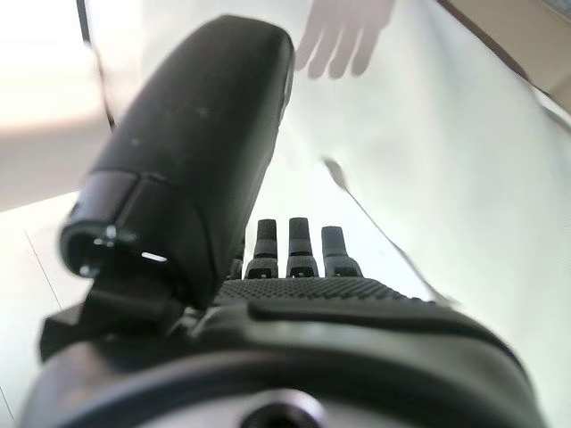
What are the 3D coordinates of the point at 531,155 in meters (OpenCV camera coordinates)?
(0.278, -0.058, 0.278)

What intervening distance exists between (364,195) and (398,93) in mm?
122

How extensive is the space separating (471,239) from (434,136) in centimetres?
11.5

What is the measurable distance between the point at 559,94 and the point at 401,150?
0.23 meters

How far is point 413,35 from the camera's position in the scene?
1.021 ft

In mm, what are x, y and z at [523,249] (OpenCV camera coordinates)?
(254, 37, 263)

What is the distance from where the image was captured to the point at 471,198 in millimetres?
281

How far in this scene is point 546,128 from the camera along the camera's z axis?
0.29 m

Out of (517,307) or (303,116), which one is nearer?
(517,307)

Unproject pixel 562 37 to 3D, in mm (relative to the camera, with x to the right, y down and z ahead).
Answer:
(374, -218, 326)

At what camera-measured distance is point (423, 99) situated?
0.30m

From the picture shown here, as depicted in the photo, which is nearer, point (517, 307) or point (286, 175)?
point (517, 307)

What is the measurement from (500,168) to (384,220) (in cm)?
12.1

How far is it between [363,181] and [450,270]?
0.13 metres

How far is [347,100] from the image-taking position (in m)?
0.34

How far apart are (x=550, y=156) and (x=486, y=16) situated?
0.695ft

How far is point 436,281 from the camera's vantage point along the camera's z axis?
294 mm

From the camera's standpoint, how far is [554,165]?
0.28 metres

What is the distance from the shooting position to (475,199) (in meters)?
0.28

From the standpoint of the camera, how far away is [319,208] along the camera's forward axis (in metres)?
0.37
